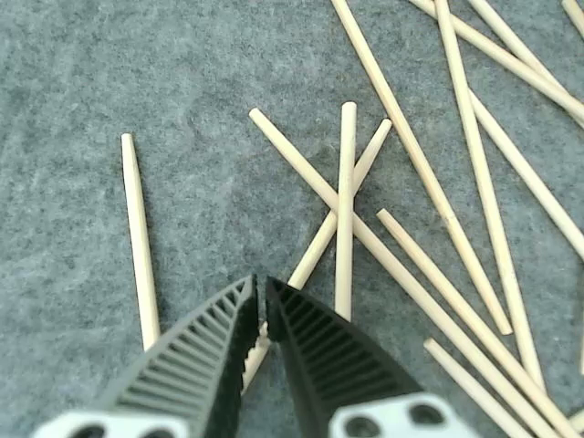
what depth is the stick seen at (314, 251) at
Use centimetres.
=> Maybe 16.3 cm.
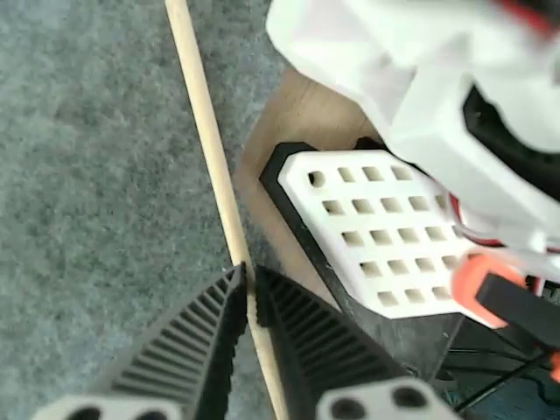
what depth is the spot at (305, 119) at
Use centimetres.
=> Maybe 11.7 cm.
